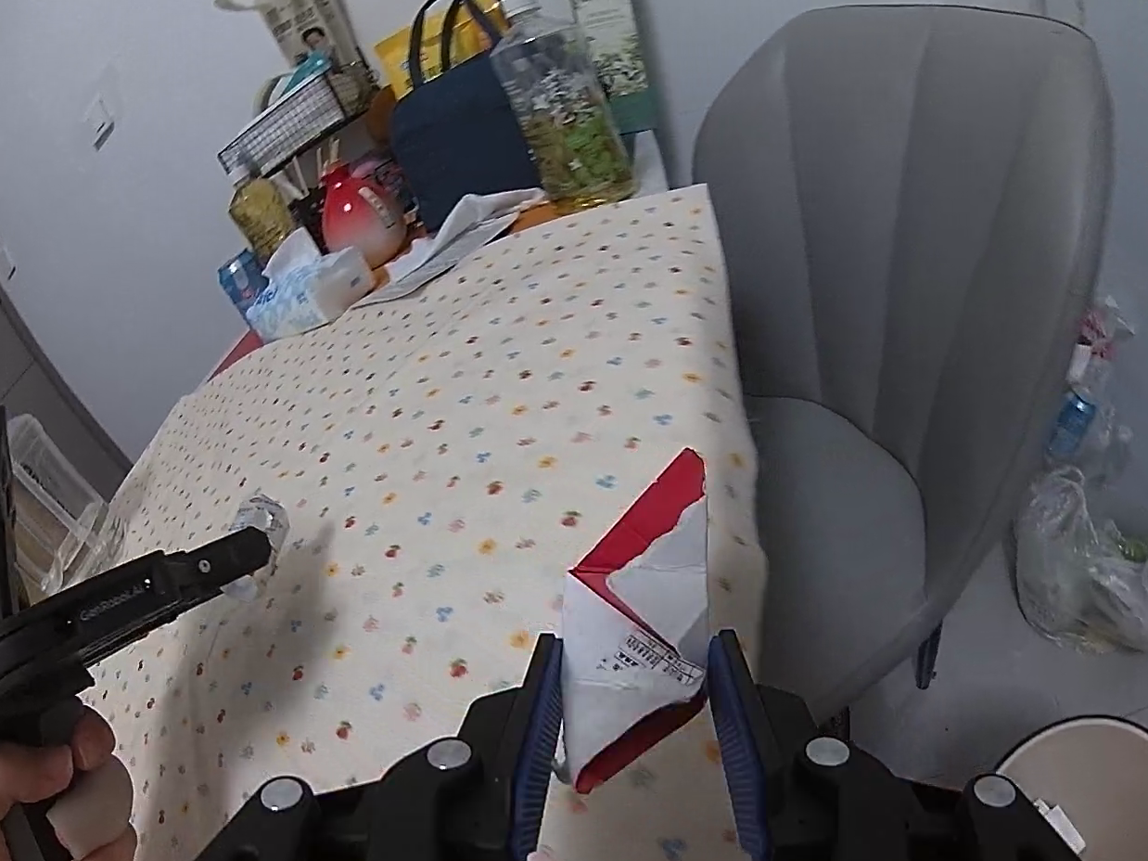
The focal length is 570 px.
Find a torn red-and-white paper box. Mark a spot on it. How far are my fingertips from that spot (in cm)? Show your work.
Where the fingertips would meet: at (637, 657), depth ≈ 12.9 cm
Torn red-and-white paper box: at (634, 620), depth ≈ 12.5 cm
Forward = object depth − fingertip depth = 12.5 − 12.9 = -0.4 cm
Right of the fingertips ≈ -0.1 cm
Down from the fingertips ≈ -1.0 cm
Straight-line distance = √(forward² + right² + down²) = √((-0.4)² + (-0.1)² + (-1.0)²) = 1.1 cm
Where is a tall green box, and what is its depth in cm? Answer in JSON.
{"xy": [619, 42], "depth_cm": 61.2}
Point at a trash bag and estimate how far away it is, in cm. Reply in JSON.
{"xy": [1108, 574], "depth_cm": 61.4}
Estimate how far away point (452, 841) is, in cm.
6.3
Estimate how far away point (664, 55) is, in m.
0.675
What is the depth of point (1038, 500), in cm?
71.6
